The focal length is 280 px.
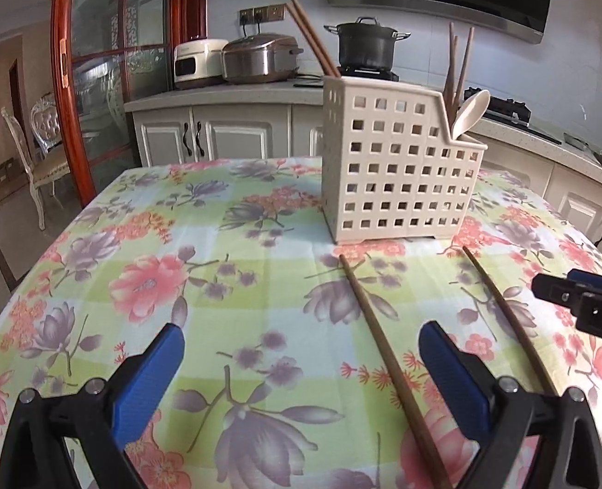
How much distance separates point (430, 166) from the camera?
226 mm

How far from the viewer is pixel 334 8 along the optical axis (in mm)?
936

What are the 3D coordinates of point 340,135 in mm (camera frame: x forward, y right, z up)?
(207, 31, 84)

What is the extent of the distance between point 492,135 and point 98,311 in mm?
776

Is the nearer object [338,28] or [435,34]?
[338,28]

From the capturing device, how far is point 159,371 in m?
0.088

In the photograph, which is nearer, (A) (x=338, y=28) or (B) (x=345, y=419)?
(B) (x=345, y=419)

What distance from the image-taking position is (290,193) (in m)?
0.357

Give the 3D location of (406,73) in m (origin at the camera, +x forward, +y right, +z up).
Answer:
(1.001, 0.450, 0.735)

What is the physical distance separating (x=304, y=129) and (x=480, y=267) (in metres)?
0.646

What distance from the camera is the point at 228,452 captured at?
0.118m

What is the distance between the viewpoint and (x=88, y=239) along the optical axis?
27.3 cm

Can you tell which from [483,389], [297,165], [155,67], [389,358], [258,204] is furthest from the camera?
[155,67]

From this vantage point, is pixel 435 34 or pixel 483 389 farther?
pixel 435 34

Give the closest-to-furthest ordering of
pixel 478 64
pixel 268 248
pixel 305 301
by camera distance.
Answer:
pixel 305 301, pixel 268 248, pixel 478 64

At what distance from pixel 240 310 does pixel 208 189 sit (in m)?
0.224

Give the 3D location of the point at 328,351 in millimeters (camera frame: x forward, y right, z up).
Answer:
(174, 18, -69)

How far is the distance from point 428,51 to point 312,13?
1.800ft

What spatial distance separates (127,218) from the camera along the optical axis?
31.1 cm

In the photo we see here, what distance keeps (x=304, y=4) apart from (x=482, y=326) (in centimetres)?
141.7

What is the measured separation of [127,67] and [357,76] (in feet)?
3.632

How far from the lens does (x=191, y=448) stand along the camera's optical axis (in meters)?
0.117

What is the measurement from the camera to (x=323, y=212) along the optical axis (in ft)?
1.044
